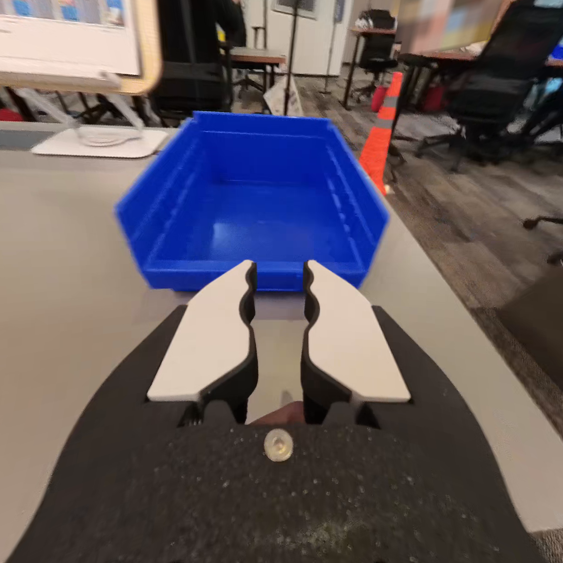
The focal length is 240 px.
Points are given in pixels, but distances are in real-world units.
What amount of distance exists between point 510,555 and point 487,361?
237 millimetres

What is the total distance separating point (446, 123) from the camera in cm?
332.8

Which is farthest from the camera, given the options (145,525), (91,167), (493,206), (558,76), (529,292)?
(558,76)

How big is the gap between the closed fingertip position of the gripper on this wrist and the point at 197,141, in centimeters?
31.0

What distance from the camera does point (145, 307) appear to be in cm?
24.0

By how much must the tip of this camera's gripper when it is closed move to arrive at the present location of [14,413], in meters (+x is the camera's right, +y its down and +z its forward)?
(-0.193, 0.106, 0.029)

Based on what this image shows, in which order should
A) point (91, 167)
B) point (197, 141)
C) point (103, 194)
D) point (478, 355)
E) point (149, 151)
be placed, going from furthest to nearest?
point (149, 151)
point (91, 167)
point (103, 194)
point (197, 141)
point (478, 355)

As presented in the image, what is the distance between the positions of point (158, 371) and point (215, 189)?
0.39m

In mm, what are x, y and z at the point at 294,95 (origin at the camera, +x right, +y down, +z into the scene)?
(111, -1585, 2009)

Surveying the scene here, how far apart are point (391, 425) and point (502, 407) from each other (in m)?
0.21

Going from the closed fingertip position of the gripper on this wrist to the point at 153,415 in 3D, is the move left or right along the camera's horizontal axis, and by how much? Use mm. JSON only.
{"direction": "left", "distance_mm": 30}

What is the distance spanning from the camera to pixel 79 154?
1.527ft

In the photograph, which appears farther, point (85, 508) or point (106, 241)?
point (106, 241)

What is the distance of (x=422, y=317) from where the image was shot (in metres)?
0.25

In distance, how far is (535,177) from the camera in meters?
2.22

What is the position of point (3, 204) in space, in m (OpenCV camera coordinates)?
(-0.406, -0.112, 0.345)

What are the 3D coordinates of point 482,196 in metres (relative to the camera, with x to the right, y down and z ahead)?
(1.642, -0.697, 1.927)

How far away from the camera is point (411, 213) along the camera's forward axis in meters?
1.70

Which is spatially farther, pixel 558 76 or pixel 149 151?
pixel 558 76

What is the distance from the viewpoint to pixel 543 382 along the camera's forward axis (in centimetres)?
90.5

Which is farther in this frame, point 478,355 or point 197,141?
point 197,141

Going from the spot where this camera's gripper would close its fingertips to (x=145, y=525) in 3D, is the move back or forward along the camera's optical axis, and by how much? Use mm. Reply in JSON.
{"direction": "back", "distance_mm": 104}

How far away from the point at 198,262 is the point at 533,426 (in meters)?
0.30

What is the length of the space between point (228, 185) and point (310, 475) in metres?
0.44

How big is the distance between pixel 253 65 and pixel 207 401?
110.49 inches

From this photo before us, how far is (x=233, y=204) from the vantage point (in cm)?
37.8

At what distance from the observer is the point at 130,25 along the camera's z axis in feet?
1.19
